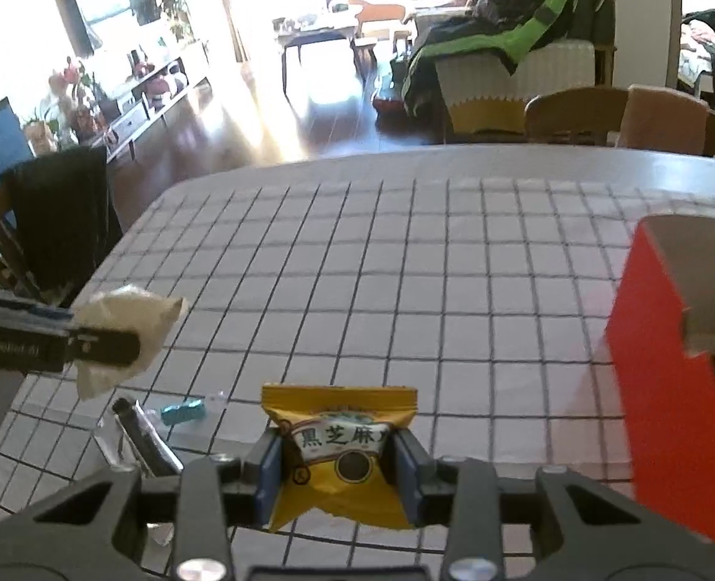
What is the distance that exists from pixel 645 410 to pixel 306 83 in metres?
3.79

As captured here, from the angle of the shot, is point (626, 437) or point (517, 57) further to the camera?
point (517, 57)

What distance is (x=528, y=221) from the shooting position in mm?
442

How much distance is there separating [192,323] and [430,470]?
1.156 ft

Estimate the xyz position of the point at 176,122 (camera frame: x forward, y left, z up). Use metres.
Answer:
(3.384, 1.455, 1.395)

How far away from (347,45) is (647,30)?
95.59 inches

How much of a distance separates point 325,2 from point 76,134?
2.50m

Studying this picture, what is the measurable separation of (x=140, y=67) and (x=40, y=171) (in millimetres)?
2817

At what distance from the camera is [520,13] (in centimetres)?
158.0

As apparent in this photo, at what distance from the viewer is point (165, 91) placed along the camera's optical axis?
10.648 feet

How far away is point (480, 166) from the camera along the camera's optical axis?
0.53 m

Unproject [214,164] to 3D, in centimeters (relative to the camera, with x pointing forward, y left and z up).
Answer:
(267.9, 87.4, 79.1)

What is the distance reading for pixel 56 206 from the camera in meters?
0.95

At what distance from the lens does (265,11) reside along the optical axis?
3854 mm

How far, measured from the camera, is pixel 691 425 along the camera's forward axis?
0.17 meters

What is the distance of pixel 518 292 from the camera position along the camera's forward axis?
1.219 feet

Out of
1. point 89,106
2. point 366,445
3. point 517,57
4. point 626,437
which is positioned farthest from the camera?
point 89,106

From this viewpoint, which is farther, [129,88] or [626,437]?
[129,88]

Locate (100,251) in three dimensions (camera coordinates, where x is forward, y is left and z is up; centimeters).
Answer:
(107.3, 67.2, 11.5)

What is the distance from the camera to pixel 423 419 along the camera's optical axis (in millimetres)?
299

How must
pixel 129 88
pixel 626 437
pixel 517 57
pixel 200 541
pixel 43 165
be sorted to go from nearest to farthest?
pixel 200 541, pixel 626 437, pixel 43 165, pixel 517 57, pixel 129 88

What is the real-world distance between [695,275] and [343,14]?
12.367 feet

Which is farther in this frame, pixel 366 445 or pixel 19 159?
pixel 19 159
